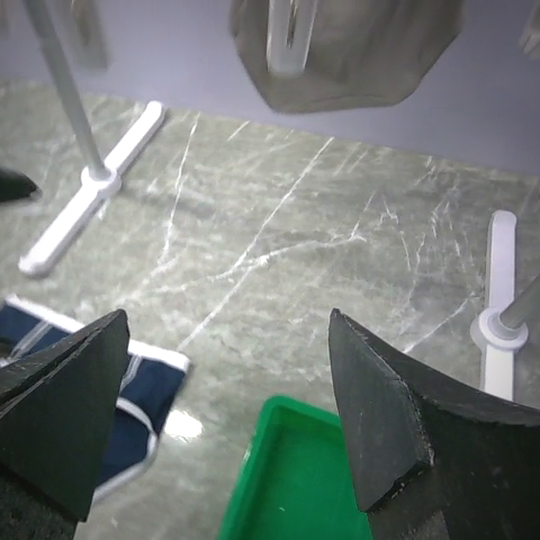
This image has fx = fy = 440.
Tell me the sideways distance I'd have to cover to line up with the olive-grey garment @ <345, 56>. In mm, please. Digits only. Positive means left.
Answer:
-115
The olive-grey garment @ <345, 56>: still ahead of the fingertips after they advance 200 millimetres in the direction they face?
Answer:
yes
